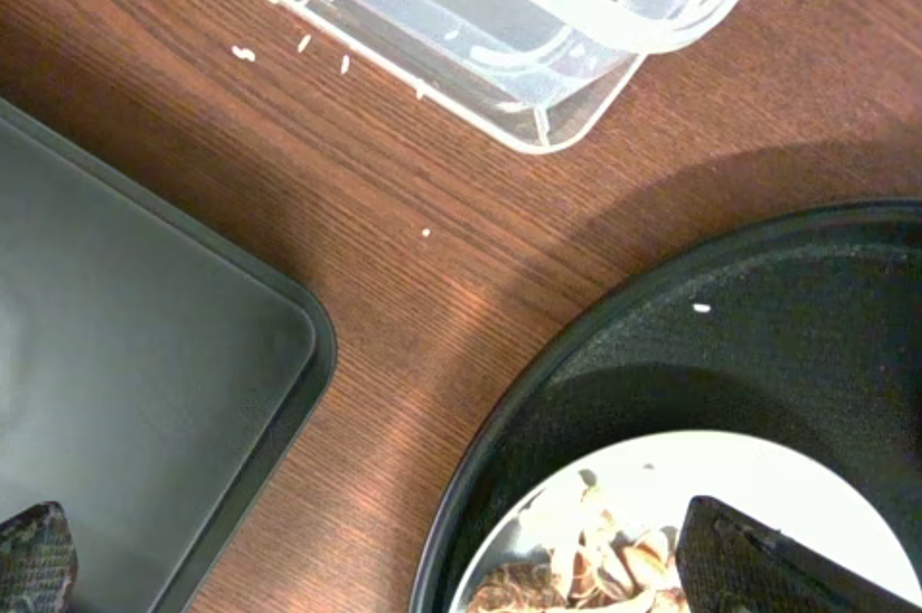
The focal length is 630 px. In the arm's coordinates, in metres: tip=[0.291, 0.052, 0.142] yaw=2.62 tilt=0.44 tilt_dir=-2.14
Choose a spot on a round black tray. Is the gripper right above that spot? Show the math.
Round black tray: pixel (845, 330)
Spot straight below the gripper: (369, 392)
Error right in the image ≈ 0.190 m
Error up in the image ≈ 0.027 m
Image right, in the arm's axes = (cos(yaw), sin(yaw)) = (cos(2.62), sin(2.62)) = (-0.867, 0.498)
Image up, in the arm's axes = (-sin(yaw), cos(yaw)) = (-0.498, -0.867)
Move = error right · image right + error up · image up = 0.190 · (-0.867, 0.498) + 0.027 · (-0.498, -0.867) = (-0.178, 0.071) m
Target = tip + move = (0.291, 0.052) + (-0.178, 0.071) = (0.113, 0.123) m
Length of the move = √((-0.178)² + 0.071²) = 0.192 m
Lined up (within 0.02 m)? 0.192 ≥ 0.02, so no
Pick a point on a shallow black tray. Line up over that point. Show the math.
Shallow black tray: pixel (35, 347)
Spot straight below the gripper: (369, 392)
Error right in the image ≈ -0.130 m
Error up in the image ≈ 0.016 m
Image right, in the arm's axes = (cos(yaw), sin(yaw)) = (cos(2.62), sin(2.62)) = (-0.867, 0.498)
Image up, in the arm's axes = (-sin(yaw), cos(yaw)) = (-0.498, -0.867)
Move = error right · image right + error up · image up = -0.130 · (-0.867, 0.498) + 0.016 · (-0.498, -0.867) = (0.105, -0.079) m
Target = tip + move = (0.291, 0.052) + (0.105, -0.079) = (0.396, -0.027) m
Length of the move = √(0.105² + (-0.079)²) = 0.131 m
Lined up already (within 0.02 m)? 0.131 ≥ 0.02, so no
